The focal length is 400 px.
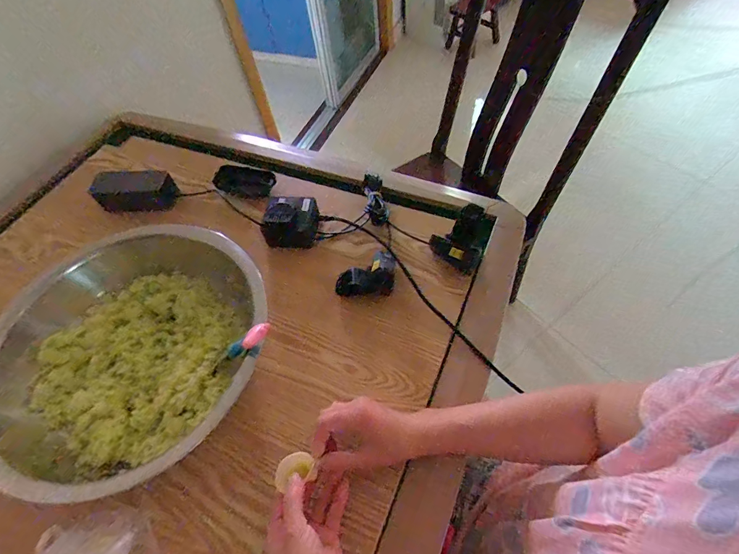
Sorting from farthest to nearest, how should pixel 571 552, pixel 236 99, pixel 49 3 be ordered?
pixel 236 99 → pixel 49 3 → pixel 571 552

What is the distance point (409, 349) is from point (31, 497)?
0.42 meters

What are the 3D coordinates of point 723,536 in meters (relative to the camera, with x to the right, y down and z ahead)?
(0.201, 0.147, 0.224)

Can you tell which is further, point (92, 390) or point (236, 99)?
point (236, 99)

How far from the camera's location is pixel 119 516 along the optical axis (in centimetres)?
42.6

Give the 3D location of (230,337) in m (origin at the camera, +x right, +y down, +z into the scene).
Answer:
(-0.183, 0.080, 0.521)

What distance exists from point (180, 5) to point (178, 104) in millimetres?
312

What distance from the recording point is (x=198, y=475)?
464mm

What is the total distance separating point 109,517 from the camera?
42.4cm

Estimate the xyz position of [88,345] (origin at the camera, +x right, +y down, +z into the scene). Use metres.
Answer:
(-0.381, 0.092, 0.535)

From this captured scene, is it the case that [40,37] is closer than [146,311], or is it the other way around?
[146,311]

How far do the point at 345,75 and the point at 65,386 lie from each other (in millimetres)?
2156

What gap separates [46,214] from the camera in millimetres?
734

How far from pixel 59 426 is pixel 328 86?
217.1 centimetres

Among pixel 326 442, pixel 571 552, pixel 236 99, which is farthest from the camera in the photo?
pixel 236 99

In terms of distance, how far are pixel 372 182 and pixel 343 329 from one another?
281 mm

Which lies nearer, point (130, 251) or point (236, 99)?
point (130, 251)

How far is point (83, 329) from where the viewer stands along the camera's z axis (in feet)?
1.78

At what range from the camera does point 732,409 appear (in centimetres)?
26.0

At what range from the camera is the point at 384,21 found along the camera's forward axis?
220.1 cm

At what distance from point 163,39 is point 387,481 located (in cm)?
145.2

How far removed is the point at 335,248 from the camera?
0.63m

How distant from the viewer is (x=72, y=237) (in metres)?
0.70
